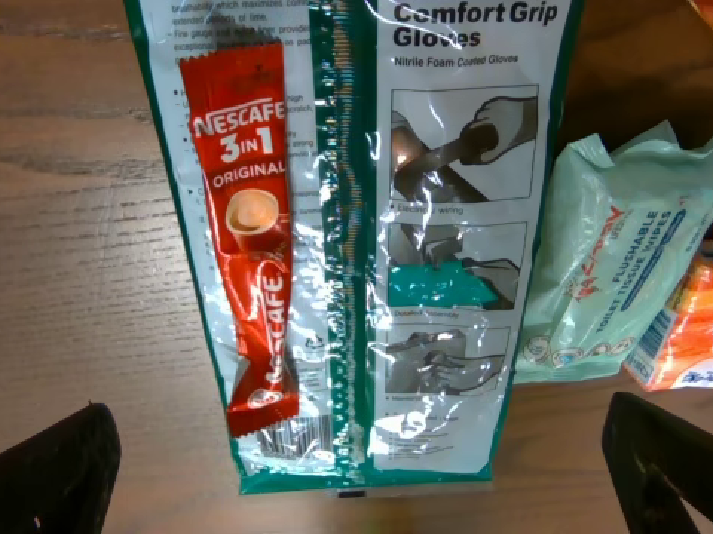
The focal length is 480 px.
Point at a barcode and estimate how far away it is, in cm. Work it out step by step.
Pixel: (293, 438)
Opposite edges: (260, 447), (330, 429)
Apparent span = √((330 − 260)² + (447 − 429)²) = 72 px
Real span ≈ 3.6 cm
Distance = focal length × real span / apparent span = 480 × 3.6 / 72 = 24.0 cm
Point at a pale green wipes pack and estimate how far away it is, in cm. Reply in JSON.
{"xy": [633, 198], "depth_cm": 16.6}
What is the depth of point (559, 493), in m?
0.321
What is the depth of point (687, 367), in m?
0.224
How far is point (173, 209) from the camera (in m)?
0.183
